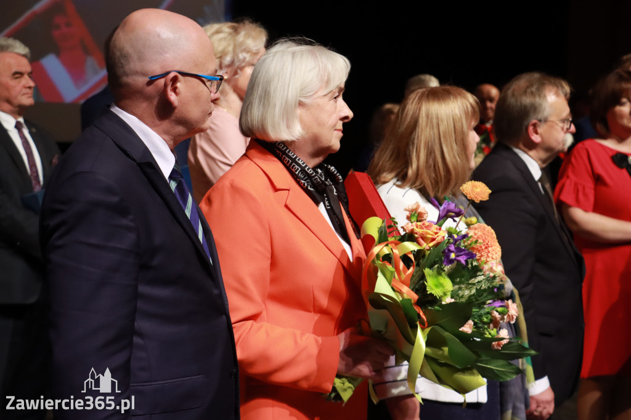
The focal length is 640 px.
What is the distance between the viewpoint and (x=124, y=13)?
3.72m

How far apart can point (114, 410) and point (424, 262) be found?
773 millimetres

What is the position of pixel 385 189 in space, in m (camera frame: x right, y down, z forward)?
(0.24, -0.07, 2.17)

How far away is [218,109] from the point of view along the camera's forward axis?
2719 millimetres

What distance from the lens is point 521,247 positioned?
2.41 metres

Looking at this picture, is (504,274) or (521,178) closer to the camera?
(504,274)

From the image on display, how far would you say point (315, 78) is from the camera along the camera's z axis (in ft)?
5.58

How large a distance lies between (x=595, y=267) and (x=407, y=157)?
4.89 ft

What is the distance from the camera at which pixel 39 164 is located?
3.10 meters

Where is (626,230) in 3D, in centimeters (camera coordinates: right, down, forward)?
(147, 10, 301)

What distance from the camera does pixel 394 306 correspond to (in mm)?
1468

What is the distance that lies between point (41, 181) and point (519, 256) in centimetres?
222

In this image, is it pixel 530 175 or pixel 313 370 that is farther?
pixel 530 175

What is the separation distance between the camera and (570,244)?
8.69 feet

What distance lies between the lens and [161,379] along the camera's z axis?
120 centimetres

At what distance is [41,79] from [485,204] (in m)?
2.69

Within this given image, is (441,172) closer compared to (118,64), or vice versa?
(118,64)

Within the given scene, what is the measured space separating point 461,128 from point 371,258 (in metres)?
0.83

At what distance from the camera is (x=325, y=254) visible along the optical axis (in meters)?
1.65

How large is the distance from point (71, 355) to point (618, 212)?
2.74 m

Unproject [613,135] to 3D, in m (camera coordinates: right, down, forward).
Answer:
(1.52, -0.38, 3.26)

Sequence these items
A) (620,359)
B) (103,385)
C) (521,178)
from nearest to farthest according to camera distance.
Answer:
(103,385) → (521,178) → (620,359)

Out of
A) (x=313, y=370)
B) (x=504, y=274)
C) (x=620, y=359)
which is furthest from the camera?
(x=620, y=359)
